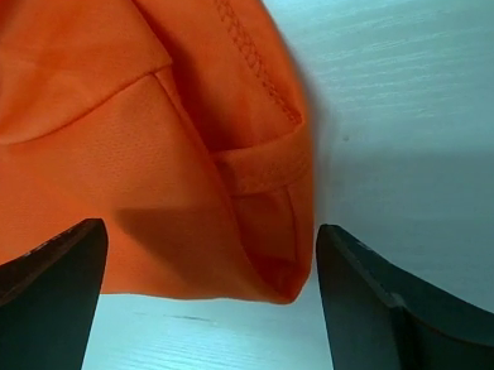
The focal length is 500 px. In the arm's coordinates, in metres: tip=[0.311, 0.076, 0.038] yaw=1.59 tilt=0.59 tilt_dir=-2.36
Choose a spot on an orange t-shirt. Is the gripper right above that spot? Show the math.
Orange t-shirt: pixel (27, 85)
Going straight down, the gripper lands at: (213, 232)
Error right in the picture: about -0.065 m
Error up in the picture: about 0.037 m
Picture right, in the arm's axes = (cos(yaw), sin(yaw)) = (cos(1.59), sin(1.59)) = (-0.019, 1.000)
Picture up, in the arm's axes = (-sin(yaw), cos(yaw)) = (-1.000, -0.019)
Move = error right * picture right + error up * picture up = -0.065 * (-0.019, 1.000) + 0.037 * (-1.000, -0.019) = (-0.036, -0.066) m
Goal = tip + move = (0.311, 0.076) + (-0.036, -0.066) = (0.275, 0.010) m
Distance to move = sqrt((-0.036)^2 + (-0.066)^2) = 0.075 m
Lined up (within 0.02 m)? 0.075 >= 0.02, so no
